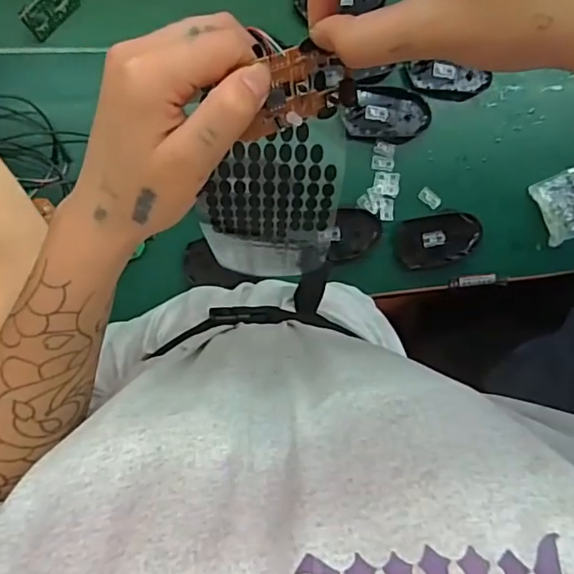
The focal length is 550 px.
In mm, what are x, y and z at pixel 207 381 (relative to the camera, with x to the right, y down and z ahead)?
(-41, 48, 293)

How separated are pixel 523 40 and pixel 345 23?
0.218ft

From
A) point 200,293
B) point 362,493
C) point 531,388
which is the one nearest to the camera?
point 362,493

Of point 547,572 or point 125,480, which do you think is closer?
point 547,572

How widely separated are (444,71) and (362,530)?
2.025ft

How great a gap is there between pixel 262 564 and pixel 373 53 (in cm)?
19.1

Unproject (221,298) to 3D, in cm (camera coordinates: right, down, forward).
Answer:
(-5.5, 0.8, 46.1)

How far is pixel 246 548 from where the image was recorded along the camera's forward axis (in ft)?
0.654

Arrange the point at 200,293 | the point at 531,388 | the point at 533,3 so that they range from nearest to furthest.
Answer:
the point at 533,3
the point at 200,293
the point at 531,388

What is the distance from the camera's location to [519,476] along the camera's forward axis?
0.217 meters

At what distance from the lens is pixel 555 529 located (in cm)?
19.9

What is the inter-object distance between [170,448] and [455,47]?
0.194 metres

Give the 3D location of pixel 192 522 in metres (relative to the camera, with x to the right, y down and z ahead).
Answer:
(-0.035, 0.084, 0.209)

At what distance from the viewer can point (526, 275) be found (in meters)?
0.739

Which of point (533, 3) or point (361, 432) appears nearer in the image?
point (533, 3)

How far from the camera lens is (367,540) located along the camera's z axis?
198mm

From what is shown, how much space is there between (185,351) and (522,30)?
0.248 meters

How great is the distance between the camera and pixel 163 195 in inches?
9.27

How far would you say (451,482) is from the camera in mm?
211

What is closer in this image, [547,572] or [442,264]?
[547,572]

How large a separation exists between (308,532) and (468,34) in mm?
184

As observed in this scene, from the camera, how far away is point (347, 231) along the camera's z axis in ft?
2.154

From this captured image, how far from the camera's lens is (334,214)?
0.641 m
